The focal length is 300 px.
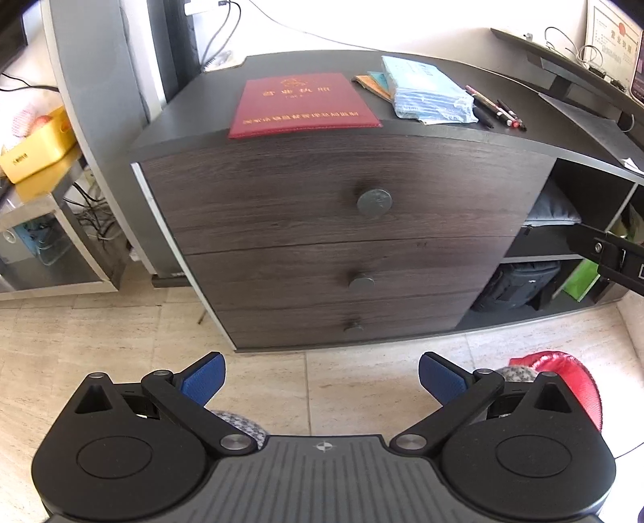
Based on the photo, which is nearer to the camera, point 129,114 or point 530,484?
point 530,484

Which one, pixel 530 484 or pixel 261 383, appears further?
pixel 261 383

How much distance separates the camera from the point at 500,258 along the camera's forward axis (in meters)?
0.516

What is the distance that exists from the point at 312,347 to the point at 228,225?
0.449 metres

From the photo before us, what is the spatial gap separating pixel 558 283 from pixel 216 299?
0.900 metres

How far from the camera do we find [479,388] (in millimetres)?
82

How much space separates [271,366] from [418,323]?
1.273 ft

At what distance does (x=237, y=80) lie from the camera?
40.2 centimetres

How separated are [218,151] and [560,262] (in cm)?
83.5

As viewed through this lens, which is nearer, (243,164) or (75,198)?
(243,164)

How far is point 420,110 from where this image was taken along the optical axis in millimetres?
277

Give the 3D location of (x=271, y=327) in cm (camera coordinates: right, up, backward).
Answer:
(-12.3, -9.6, -64.8)

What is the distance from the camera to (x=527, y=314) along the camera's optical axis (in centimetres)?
76.4

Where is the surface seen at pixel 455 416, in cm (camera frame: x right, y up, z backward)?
(3.4, -3.5, -6.9)

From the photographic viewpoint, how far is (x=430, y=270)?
1.715 ft

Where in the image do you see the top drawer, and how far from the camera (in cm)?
(322, 201), 37.8 cm

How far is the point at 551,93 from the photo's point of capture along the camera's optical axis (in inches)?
19.93

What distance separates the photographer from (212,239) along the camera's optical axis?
1.358 ft
